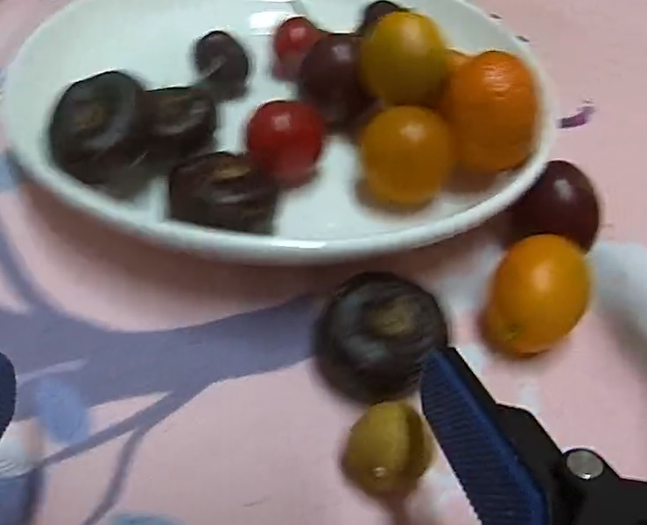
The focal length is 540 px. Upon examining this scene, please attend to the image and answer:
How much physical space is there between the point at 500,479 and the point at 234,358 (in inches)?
3.95

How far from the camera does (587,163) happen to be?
24.7 cm

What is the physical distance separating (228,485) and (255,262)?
81 mm

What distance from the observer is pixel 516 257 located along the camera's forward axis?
0.550ft

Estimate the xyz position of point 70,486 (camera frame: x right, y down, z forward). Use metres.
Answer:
(-0.068, 0.066, 0.131)

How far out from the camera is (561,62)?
1.030ft

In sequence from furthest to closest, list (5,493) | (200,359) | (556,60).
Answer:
(556,60) > (200,359) > (5,493)

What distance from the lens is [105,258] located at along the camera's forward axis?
0.605 ft

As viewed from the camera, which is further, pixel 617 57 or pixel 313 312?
pixel 617 57

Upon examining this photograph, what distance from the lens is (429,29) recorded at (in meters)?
0.189

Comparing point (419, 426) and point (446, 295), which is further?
point (446, 295)

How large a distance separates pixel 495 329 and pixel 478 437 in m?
0.079

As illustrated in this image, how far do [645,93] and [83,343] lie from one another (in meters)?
0.352

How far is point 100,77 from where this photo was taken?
17.3 cm

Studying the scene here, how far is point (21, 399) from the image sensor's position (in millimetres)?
145

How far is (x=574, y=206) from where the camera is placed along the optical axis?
0.182 metres

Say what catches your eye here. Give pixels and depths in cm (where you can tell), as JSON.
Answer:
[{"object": "small yellowish fruit", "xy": [385, 445], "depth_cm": 13.7}, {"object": "plate", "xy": [128, 206]}, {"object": "red plum", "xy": [556, 204], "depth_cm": 18.5}, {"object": "dark round fruit", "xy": [383, 338], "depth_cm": 15.5}]

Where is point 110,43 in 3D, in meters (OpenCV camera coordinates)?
(-0.114, -0.120, 0.260)
